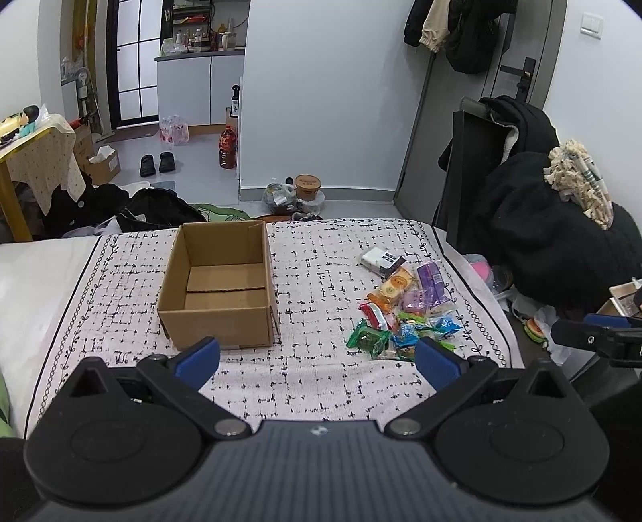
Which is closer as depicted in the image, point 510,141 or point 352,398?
point 352,398

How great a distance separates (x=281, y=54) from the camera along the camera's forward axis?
1.114 metres

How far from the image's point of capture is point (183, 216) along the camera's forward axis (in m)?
1.194

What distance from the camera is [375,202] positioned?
174.7cm

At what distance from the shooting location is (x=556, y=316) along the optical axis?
50.6 centimetres

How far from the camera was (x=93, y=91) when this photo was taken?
1.913 meters

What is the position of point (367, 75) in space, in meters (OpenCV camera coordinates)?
(0.241, -0.951, 1.239)

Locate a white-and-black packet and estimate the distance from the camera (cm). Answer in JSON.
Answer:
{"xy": [382, 258], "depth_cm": 56.1}

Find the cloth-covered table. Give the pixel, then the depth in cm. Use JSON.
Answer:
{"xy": [322, 257], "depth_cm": 59.7}

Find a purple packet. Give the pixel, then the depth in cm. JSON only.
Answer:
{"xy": [431, 282], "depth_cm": 53.5}

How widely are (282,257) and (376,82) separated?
3.909ft

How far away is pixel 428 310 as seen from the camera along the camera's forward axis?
0.498 metres

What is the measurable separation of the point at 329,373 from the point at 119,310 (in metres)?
0.374

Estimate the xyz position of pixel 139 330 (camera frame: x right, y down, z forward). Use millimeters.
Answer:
(-291, 100, 417)

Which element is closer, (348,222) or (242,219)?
(348,222)

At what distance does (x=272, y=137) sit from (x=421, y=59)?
0.886m

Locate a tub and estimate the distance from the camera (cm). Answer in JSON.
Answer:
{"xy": [309, 186], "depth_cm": 146.1}

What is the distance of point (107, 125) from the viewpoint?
2260mm

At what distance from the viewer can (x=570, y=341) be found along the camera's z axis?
0.489 feet

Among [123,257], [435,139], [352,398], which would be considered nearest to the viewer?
[352,398]

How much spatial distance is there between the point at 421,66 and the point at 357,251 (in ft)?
4.115
